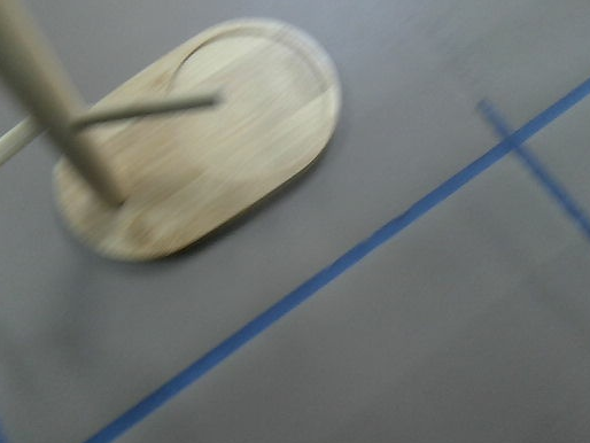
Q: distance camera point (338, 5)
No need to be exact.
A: approx. 17 in
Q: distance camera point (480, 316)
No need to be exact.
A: approx. 15 in
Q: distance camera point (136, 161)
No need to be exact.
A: approx. 15 in
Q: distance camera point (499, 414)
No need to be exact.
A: approx. 14 in
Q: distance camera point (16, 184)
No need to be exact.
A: approx. 15 in
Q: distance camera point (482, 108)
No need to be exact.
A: approx. 16 in
